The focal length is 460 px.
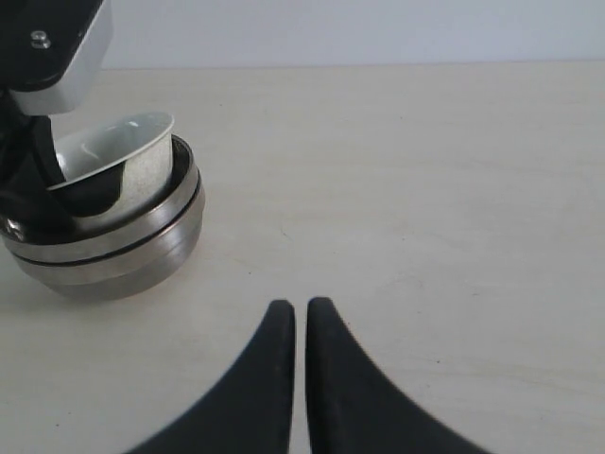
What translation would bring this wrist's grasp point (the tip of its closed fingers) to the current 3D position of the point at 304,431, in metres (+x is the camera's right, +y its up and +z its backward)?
(0.003, -0.094, -0.145)

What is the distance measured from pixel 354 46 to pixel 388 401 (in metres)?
0.615

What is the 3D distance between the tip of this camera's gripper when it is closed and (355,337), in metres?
0.196

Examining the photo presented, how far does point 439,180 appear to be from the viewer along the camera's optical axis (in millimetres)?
430

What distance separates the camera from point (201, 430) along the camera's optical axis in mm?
64

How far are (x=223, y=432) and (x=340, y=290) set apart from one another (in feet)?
0.910

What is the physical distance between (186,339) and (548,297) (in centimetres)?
24.6

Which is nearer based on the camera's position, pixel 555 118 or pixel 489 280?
pixel 489 280

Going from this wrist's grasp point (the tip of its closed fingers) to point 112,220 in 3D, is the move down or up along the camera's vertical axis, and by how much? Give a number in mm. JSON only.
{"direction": "up", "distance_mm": 24}

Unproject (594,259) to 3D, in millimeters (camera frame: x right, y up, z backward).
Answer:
(211, -37, -340)

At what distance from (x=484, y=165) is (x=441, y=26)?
0.812 feet

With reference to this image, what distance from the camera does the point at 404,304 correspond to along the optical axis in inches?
12.70

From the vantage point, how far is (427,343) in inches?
11.70

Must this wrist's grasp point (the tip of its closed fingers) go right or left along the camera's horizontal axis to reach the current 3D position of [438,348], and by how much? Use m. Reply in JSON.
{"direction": "right", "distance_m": 0.086}

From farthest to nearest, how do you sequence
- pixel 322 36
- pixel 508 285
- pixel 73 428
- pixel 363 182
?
pixel 322 36 → pixel 363 182 → pixel 508 285 → pixel 73 428

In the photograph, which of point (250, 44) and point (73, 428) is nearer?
point (73, 428)

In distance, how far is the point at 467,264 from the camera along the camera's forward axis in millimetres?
346

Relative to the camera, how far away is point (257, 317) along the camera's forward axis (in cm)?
32.5

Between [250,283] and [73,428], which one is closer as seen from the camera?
[73,428]

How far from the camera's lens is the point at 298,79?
63.2 cm

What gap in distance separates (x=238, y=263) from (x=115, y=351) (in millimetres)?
106

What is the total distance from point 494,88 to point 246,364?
559mm

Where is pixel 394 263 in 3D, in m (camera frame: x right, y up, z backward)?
(0.071, -0.042, -0.353)

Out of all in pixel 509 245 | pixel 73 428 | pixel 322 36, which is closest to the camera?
pixel 73 428

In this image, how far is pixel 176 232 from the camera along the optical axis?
0.322 m

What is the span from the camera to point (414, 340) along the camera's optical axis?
0.299 meters

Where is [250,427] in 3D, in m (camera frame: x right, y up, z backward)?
(-0.007, -0.030, -0.065)
